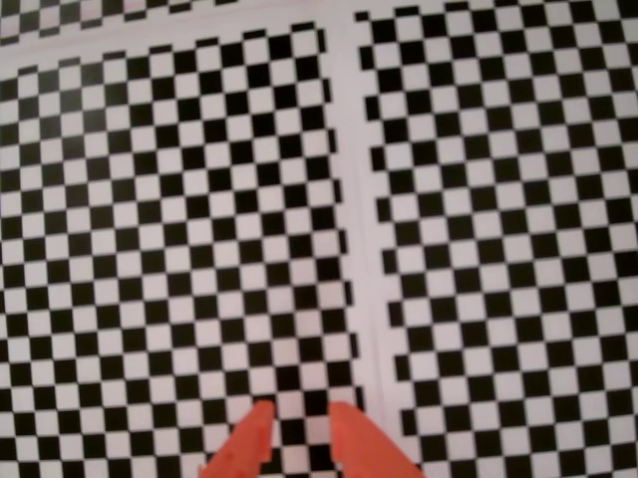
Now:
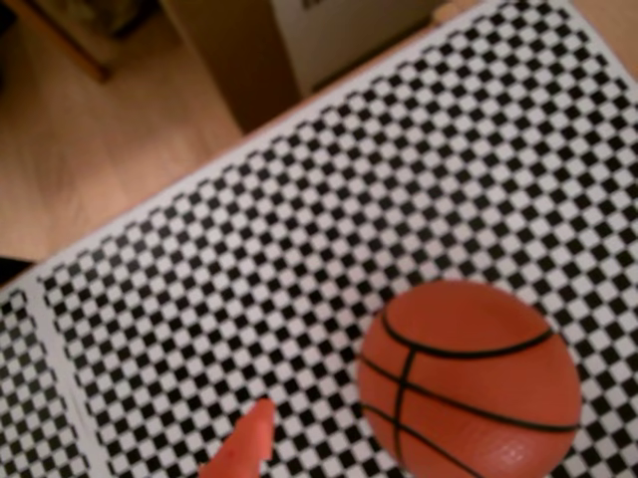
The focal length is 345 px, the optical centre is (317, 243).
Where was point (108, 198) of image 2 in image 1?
out of view
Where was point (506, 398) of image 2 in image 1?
out of view
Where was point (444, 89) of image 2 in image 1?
out of view
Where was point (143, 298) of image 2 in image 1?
out of view
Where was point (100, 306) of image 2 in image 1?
out of view
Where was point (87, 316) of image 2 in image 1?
out of view
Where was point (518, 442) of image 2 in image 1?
out of view
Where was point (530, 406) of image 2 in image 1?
out of view
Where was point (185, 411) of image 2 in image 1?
out of view
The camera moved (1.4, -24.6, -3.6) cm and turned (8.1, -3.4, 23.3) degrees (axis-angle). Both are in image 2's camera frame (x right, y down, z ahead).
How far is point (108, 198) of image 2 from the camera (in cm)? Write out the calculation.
Same point in image 1: out of view, so can't triangulate
Depth ≈ 76.7 cm
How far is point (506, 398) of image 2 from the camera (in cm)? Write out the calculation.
Same point in image 1: out of view, so can't triangulate
Depth ≈ 7.8 cm
